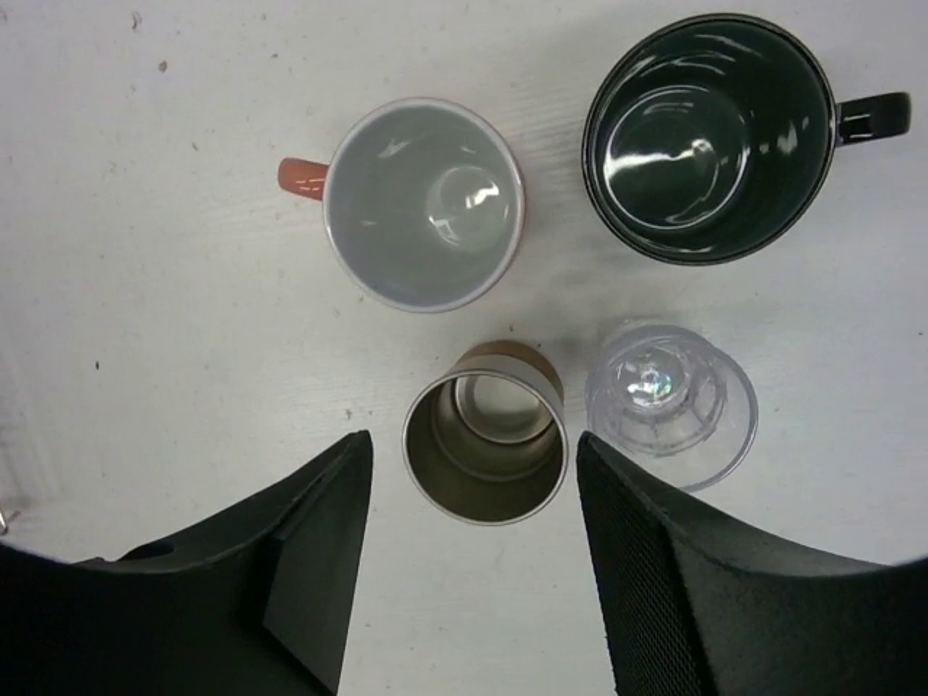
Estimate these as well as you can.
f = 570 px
**Question:** Lateral offset, tool tip to the metal cup at pixel (485, 434) in centimetres? Just the number. Positive means right.
**Answer:** +0.7

**Question:** Forward distance along the approach axis, fingertips to the dark green mug at pixel (717, 123) in centimetres? Just the number.
**Answer:** 17.9

**Question:** If the gripper moves 8.3 cm in the direction it points, is it still short of the salmon-pink mug at pixel (421, 189), or not?
**Answer:** Yes.

**Question:** Identify whether the dark green mug at pixel (717, 123) is left or right of the gripper in the image.
**Answer:** right

**Question:** Say whether the arm needs to shift left or right to align with the salmon-pink mug at pixel (421, 189).
**Answer:** left

